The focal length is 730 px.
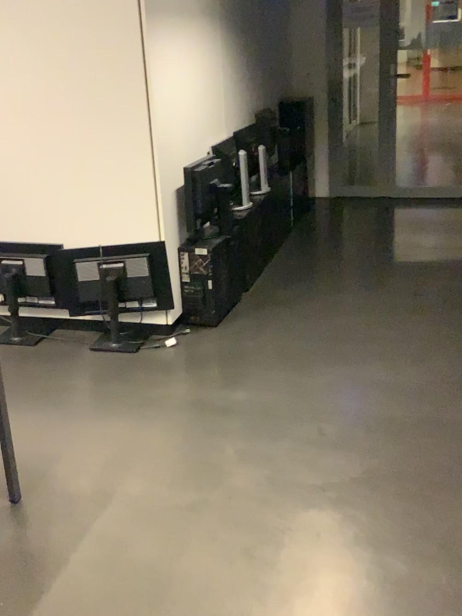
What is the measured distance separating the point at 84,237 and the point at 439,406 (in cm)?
191

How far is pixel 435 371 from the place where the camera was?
3244mm

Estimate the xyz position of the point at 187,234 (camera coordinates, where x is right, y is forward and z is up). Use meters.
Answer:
(-0.22, 3.80, 0.38)

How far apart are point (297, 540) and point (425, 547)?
0.37 metres

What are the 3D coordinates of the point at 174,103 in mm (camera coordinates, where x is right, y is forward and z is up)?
(-285, 3604, 1022)

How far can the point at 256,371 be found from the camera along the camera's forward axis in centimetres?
336

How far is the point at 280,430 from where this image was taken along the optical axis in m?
2.87

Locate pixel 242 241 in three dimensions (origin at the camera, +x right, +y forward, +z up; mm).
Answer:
(73, 4490, 413)

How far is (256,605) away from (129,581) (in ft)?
1.23

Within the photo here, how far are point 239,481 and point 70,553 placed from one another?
24.1 inches

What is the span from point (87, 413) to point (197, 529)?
36.4 inches

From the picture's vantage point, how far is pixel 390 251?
485 centimetres

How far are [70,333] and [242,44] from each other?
2213mm

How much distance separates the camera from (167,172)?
3.57m

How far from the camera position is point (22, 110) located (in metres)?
3.55

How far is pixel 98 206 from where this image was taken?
363 cm

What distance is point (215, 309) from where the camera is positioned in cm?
386

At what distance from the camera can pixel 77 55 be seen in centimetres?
337
